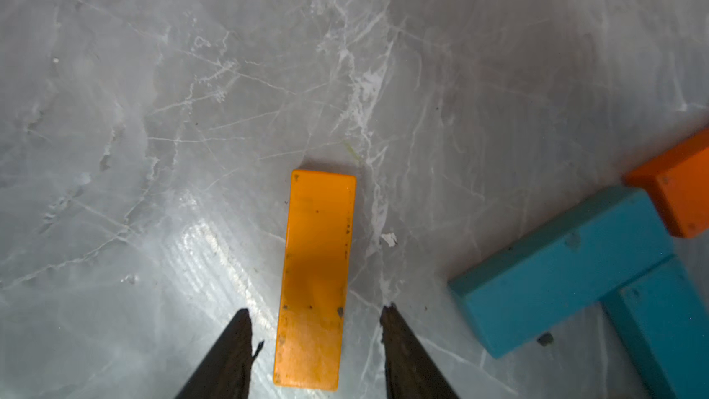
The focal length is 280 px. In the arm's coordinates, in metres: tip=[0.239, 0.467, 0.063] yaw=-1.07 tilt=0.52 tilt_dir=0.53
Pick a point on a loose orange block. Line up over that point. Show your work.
Loose orange block: at (316, 279)
Where the gripper would land: (320, 294)
Gap right in the picture: about -0.002 m
Gap up in the picture: about 0.005 m
Picture right, in the arm's axes = (cos(yaw), sin(yaw)) = (cos(-1.07), sin(-1.07)) = (0.480, -0.877)
Picture up, in the arm's axes = (-sin(yaw), cos(yaw)) = (0.877, 0.480)
Move = gap right * picture right + gap up * picture up = -0.002 * (0.480, -0.877) + 0.005 * (0.877, 0.480) = (0.003, 0.004) m
Target = tip + move = (0.239, 0.467) + (0.003, 0.004) = (0.242, 0.471) m
Length of the move = sqrt(0.003^2 + 0.004^2) = 0.005 m
Lined up before the move (within 0.02 m)? 0.005 < 0.02, so yes
